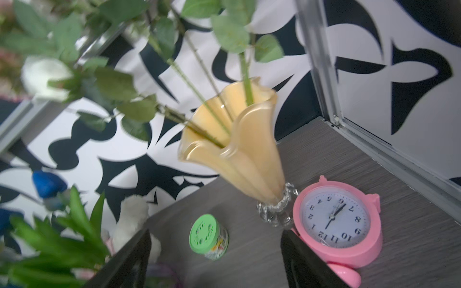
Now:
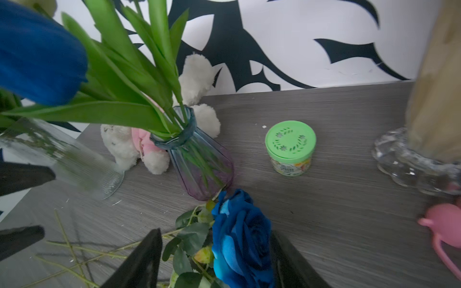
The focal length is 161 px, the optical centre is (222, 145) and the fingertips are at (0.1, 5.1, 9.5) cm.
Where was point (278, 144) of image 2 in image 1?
[197, 240]
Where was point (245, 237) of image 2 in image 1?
out of view
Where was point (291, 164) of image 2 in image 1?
[210, 250]
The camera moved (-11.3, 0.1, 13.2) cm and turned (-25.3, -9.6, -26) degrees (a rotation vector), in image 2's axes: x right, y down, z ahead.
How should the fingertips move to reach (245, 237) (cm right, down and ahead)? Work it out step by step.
Same point in image 1: out of view, so can't triangulate
Estimated depth ≈ 14.4 cm
Right of the camera ≈ 2.1 cm
Down from the camera ≈ 7.7 cm
Offset = (right, down, depth) - fingertips = (2.1, 7.7, 14.4) - (0.1, 5.1, 9.5) = (2.0, 2.6, 4.9) cm
Would the fingertips close on that exact spot? no
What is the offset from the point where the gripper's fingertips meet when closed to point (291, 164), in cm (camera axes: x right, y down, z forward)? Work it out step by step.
Same point in image 1: (210, 250)
Lens distortion: small
With the camera's turn undone = (210, 250) rotated by (25.3, 9.6, 26) degrees = (213, 161)
Parallax in x = 213 - 291 = -78 px
Pixels from centre = 213 - 222 = -9 px
Depth = (focal length * move right - pixels from centre * move ahead) / parallax = (161 * (-11.3) - (-9) * 13.2) / (-78) = (-1819.3 - (-118.8)) / (-78) = -1700.5 / (-78) = 21.8 cm
Right of the camera ≈ 9.5 cm
Down from the camera ≈ 2.4 cm
Offset = (right, down, depth) - fingertips = (9.5, 2.4, 21.8) - (0.1, 5.1, 9.5) = (9.4, -2.7, 12.3) cm
Would the fingertips close on that exact spot? no
